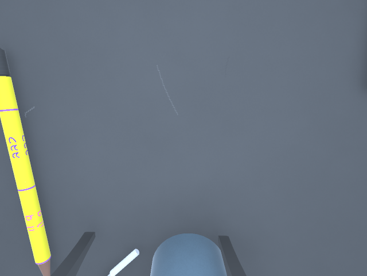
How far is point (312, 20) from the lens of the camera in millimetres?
111

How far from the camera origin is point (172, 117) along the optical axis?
0.12 metres

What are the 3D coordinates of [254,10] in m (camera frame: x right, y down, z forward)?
(0.036, -0.066, 0.109)

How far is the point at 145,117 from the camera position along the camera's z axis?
0.12 metres

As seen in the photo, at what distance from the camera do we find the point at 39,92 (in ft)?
0.37

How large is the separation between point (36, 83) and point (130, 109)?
0.179 ft

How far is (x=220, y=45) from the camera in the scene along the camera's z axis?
0.11m

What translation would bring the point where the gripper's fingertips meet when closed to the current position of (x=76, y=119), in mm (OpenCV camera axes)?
(-45, -72, -12)

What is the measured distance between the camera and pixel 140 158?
0.12 meters

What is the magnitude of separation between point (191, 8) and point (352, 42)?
0.284 ft

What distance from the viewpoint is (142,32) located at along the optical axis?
0.11 meters

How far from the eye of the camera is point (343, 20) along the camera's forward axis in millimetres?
112

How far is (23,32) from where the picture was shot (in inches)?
4.17

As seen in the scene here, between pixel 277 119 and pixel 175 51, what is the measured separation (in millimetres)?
68

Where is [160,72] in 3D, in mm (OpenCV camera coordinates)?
(-13, -36, 113)

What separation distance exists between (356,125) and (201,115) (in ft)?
0.29

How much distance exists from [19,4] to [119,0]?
0.175ft

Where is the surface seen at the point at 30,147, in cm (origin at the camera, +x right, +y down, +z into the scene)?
(-9.2, 0.6, 11.8)

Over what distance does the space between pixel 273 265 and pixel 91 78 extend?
0.16 metres
